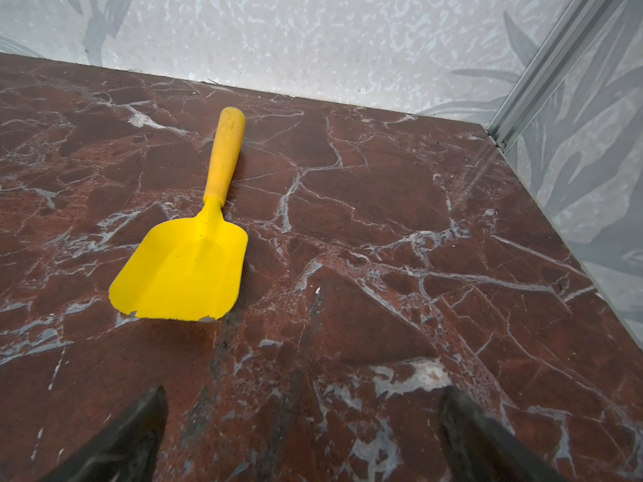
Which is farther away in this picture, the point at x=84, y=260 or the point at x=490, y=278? The point at x=490, y=278
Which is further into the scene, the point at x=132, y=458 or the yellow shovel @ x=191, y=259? The yellow shovel @ x=191, y=259
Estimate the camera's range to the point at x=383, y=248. About 0.233 meters
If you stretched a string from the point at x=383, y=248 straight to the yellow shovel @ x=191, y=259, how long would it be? About 0.151 meters
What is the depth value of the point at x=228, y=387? About 0.148 meters
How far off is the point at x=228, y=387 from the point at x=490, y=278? About 0.216 meters
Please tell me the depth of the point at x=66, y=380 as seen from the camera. About 0.133 meters
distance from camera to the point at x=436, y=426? About 0.160 meters
